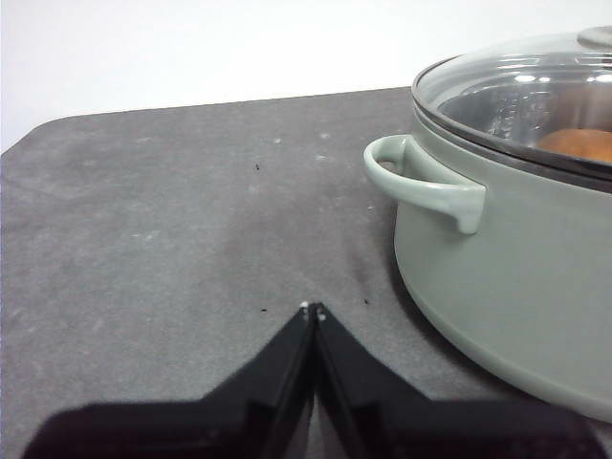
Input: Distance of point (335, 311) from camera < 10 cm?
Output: no
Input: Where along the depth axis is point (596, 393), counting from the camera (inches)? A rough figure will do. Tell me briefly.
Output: Seen from the camera, point (596, 393) lies at a depth of 7 in.
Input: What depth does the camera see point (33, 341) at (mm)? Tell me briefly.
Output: Along the camera's viewing axis, point (33, 341) is 295 mm out.
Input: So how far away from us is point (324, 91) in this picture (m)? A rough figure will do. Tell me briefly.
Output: Looking through the camera, point (324, 91) is about 0.77 m away.
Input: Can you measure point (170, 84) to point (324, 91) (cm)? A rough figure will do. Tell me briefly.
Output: A string stretched from point (170, 84) to point (324, 91) would measure 26 cm.
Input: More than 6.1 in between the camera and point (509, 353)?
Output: yes
